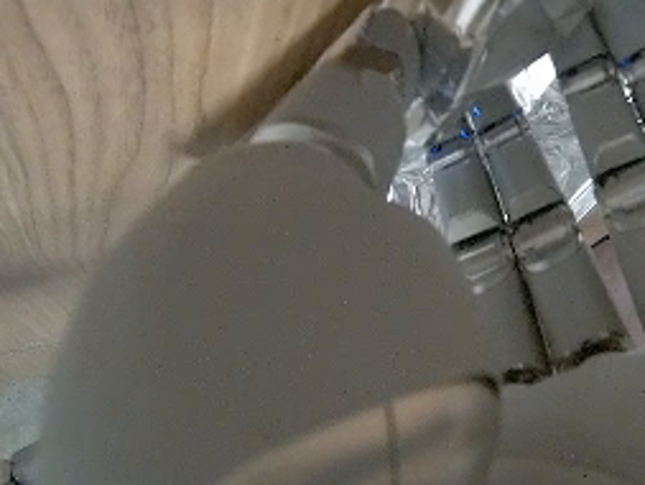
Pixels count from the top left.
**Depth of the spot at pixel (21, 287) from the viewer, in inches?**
Looks like 13.3 inches.

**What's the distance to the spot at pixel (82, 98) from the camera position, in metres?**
Its depth is about 0.181 metres.

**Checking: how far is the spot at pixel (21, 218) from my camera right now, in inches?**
Roughly 10.0 inches from the viewpoint.

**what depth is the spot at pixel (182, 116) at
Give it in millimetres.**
Approximately 197 millimetres.

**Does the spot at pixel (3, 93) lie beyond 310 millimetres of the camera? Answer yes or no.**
No.

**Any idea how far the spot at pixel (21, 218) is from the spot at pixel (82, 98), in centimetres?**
About 8.9 centimetres.

